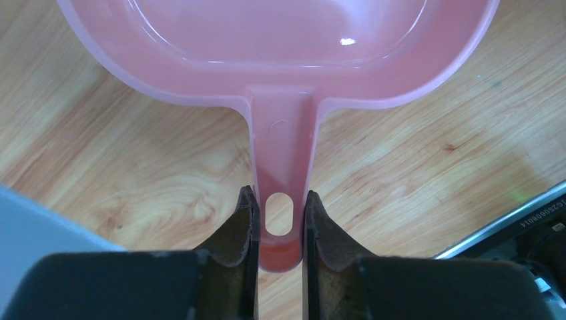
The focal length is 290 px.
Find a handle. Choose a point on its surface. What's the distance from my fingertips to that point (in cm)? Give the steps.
Where the fingertips would meet: pixel (285, 196), depth ≈ 14.9 cm
Handle: pixel (284, 126), depth ≈ 10.8 cm
Forward = object depth − fingertip depth = 10.8 − 14.9 = -4.1 cm
Right of the fingertips ≈ 0.0 cm
Down from the fingertips ≈ -3.1 cm
Distance = √(forward² + right² + down²) = √((-4.1)² + 0.0² + (-3.1)²) = 5.1 cm
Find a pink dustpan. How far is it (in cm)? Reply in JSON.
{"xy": [288, 60], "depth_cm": 13.8}
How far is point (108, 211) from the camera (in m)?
0.188
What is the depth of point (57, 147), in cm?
16.3
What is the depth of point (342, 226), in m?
0.213
